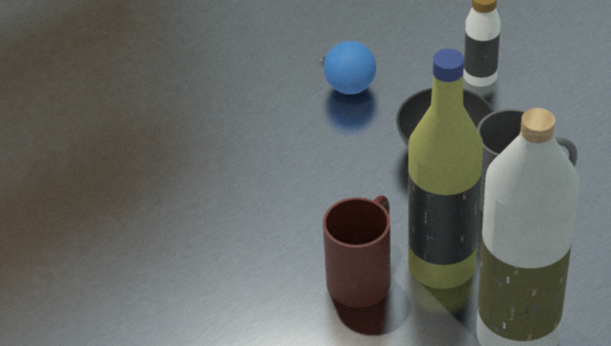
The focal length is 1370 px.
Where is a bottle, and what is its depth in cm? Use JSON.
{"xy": [527, 238], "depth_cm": 128.9}
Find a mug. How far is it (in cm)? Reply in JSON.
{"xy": [357, 264], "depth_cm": 144.2}
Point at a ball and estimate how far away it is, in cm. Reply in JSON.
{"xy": [349, 67], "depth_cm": 168.9}
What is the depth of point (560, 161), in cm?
126.0
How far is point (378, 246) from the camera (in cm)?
143.4
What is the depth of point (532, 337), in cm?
139.8
